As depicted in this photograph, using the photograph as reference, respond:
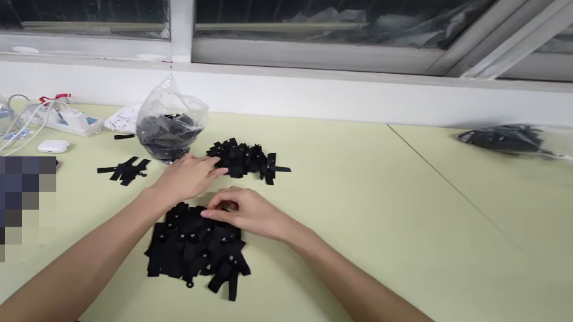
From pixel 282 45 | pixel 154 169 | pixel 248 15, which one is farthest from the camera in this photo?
pixel 248 15

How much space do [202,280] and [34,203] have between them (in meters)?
0.381

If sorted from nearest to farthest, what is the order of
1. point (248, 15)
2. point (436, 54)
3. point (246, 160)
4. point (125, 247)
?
1. point (125, 247)
2. point (246, 160)
3. point (436, 54)
4. point (248, 15)

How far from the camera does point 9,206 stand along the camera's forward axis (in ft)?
0.848

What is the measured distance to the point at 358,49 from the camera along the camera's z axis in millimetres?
644

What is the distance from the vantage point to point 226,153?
0.458 m

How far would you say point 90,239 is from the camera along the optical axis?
0.673 ft

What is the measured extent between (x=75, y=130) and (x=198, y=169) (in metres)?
0.338

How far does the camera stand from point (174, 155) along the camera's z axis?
408mm

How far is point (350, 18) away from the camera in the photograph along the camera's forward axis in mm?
738

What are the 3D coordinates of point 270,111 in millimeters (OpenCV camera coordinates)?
(-43, -187, 666)

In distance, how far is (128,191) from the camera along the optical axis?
1.117 ft

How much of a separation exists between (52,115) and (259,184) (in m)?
0.515

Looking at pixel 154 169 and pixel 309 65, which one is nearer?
pixel 154 169

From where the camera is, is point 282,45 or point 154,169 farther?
point 282,45

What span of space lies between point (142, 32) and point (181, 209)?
1.781 feet

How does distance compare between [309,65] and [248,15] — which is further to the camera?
[248,15]

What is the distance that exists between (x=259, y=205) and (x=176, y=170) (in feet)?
0.466

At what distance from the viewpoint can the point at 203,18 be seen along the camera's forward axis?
94.2 centimetres

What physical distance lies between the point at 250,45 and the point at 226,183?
0.469 metres

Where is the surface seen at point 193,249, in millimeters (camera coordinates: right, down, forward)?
(-126, 168, 305)

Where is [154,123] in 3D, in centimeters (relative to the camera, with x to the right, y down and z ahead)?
(-20.8, -8.3, 32.1)

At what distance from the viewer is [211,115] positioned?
1.973 ft
